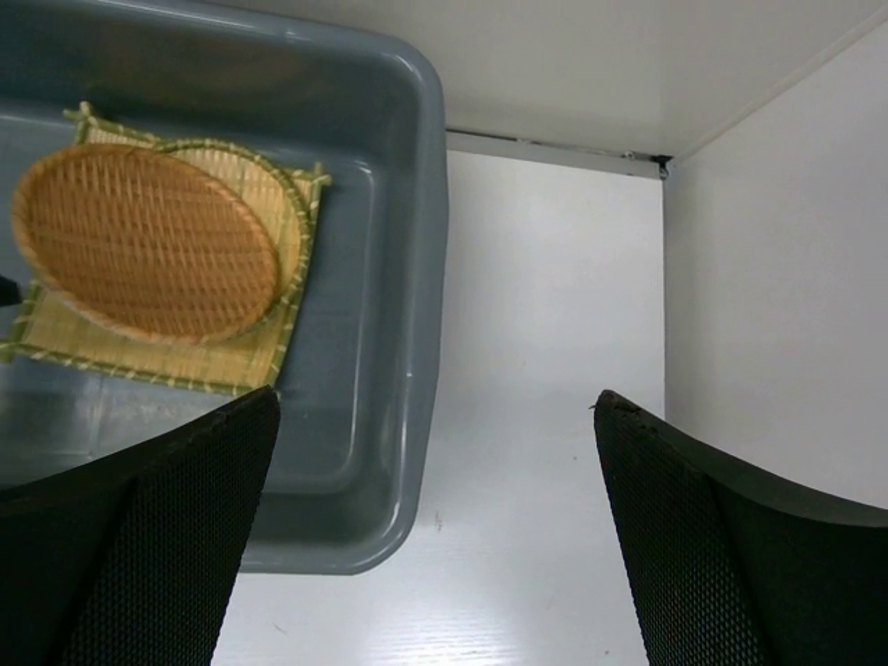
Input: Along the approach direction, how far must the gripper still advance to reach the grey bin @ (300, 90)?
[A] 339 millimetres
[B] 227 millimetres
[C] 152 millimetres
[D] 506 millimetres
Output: A
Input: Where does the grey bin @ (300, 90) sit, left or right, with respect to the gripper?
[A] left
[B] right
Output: A
